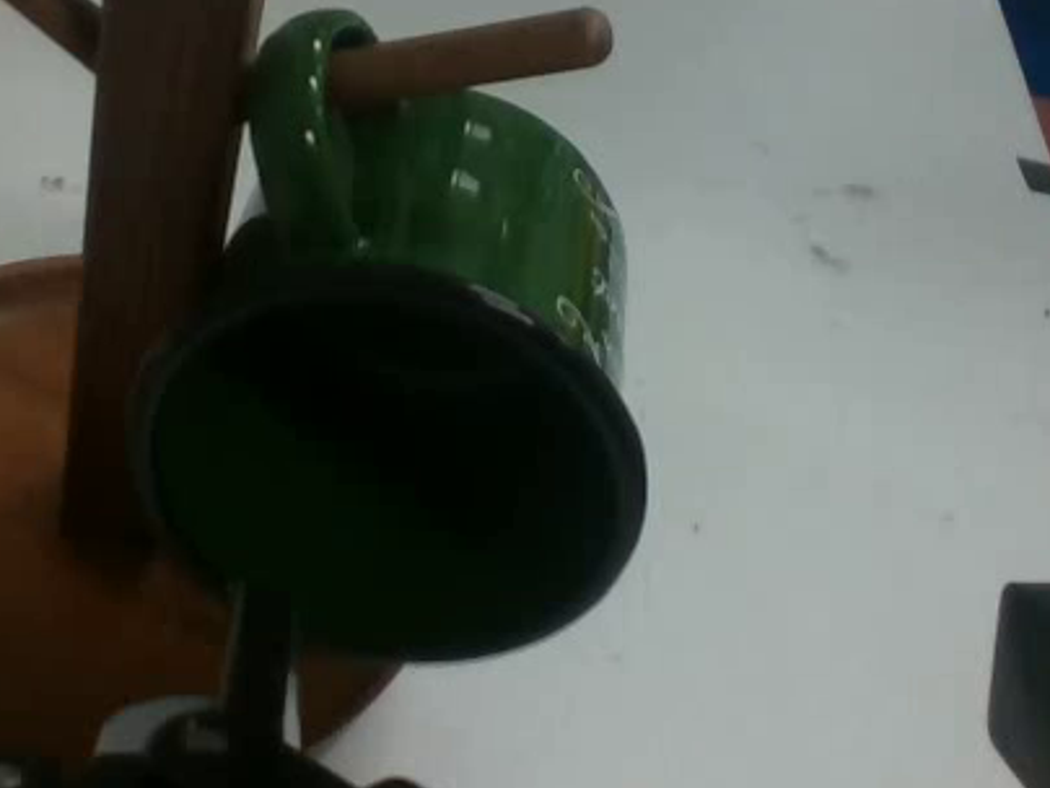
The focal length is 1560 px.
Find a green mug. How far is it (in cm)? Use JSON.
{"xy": [400, 423], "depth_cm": 32.5}
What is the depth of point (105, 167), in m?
0.270
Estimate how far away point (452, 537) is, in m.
0.304
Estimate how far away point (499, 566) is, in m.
0.293
